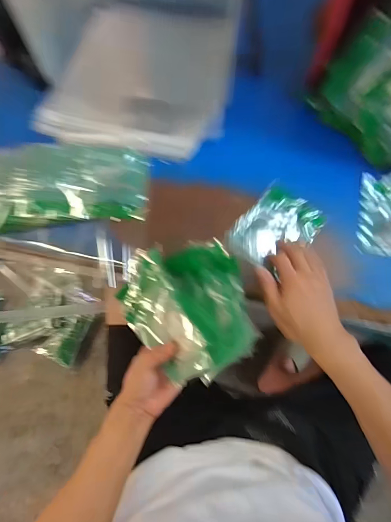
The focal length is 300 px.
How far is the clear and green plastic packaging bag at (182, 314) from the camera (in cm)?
39.7
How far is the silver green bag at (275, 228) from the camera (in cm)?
49.5
